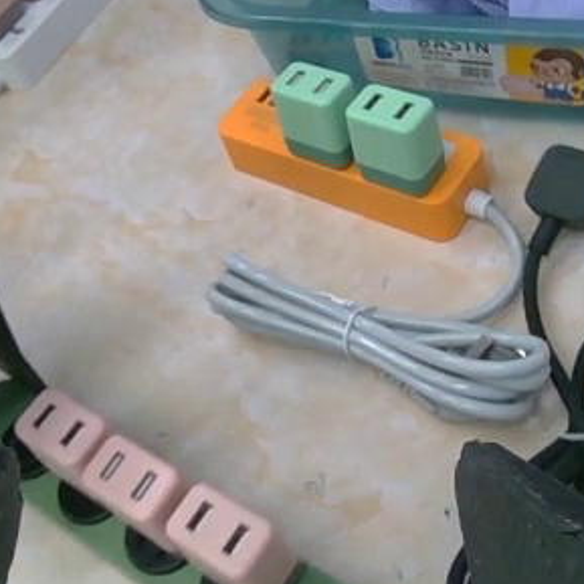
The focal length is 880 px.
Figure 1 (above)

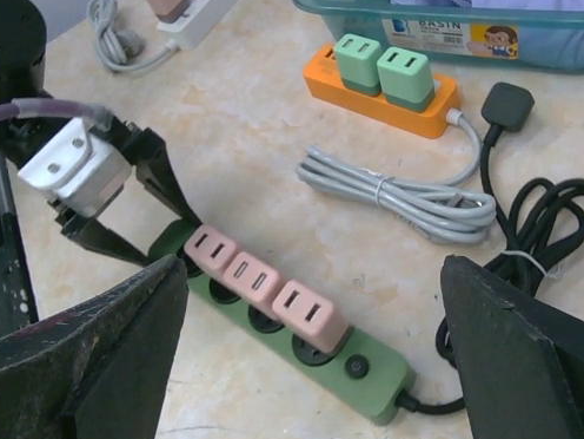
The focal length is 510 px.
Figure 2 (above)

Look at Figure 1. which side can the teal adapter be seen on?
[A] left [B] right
B
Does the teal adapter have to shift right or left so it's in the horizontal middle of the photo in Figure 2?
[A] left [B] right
A
